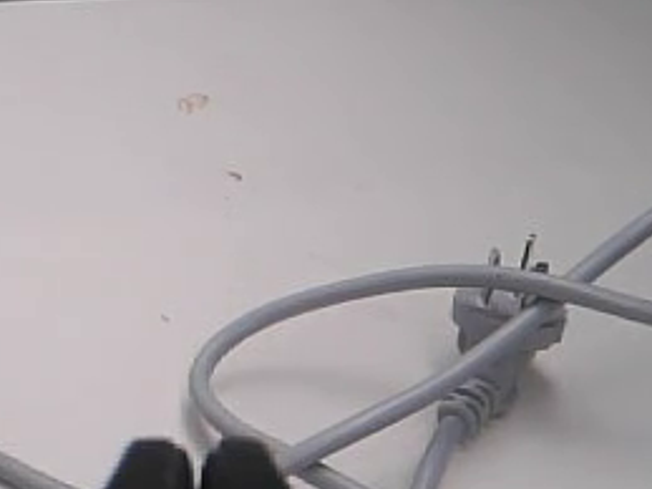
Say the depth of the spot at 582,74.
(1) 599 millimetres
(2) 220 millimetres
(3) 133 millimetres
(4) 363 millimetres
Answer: (1)
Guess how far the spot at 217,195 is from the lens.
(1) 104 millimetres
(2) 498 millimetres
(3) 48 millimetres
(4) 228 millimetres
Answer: (2)
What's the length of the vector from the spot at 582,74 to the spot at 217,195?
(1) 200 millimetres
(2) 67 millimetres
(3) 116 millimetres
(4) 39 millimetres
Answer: (1)
